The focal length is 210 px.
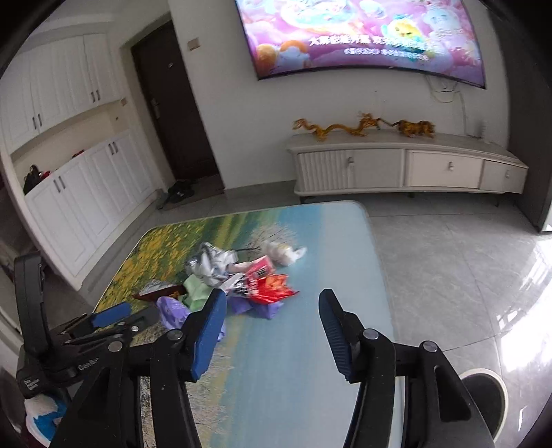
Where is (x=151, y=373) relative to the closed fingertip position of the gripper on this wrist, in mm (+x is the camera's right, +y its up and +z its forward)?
(-44, -11, -74)

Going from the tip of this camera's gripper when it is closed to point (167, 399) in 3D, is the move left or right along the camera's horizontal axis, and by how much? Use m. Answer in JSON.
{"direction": "left", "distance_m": 0.034}

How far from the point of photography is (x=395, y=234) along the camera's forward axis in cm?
95.5

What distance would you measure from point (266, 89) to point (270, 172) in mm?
599

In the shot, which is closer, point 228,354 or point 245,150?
point 228,354

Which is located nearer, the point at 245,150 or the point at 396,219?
the point at 396,219

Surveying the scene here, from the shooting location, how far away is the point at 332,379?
0.611 ft

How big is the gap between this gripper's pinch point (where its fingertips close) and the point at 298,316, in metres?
0.15

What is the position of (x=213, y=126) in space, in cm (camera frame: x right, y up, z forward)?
(-41.6, 79.2, 130.1)

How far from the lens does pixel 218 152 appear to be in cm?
143.5

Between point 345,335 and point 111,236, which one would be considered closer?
point 345,335

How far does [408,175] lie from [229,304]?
115.7cm

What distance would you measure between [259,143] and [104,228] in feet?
5.25

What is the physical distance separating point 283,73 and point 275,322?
1229mm

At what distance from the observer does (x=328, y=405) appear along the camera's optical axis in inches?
6.46

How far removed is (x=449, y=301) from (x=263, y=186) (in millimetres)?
1378

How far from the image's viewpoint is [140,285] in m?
0.38

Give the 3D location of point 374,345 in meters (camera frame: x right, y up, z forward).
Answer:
(0.040, -0.042, 0.069)

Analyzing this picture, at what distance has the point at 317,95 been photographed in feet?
3.34

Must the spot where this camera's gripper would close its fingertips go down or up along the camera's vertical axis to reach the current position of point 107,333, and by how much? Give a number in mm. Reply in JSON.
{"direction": "down", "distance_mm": 38}

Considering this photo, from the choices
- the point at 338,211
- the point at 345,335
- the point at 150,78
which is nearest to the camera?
the point at 345,335

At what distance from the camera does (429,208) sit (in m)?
1.04

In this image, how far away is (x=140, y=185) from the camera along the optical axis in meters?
1.97

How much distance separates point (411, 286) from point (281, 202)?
989 millimetres

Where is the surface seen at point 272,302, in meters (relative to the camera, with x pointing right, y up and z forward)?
(0.000, -0.078, 0.261)

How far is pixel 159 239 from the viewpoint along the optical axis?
503 millimetres

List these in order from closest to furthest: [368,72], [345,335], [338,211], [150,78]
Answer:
[345,335]
[338,211]
[368,72]
[150,78]
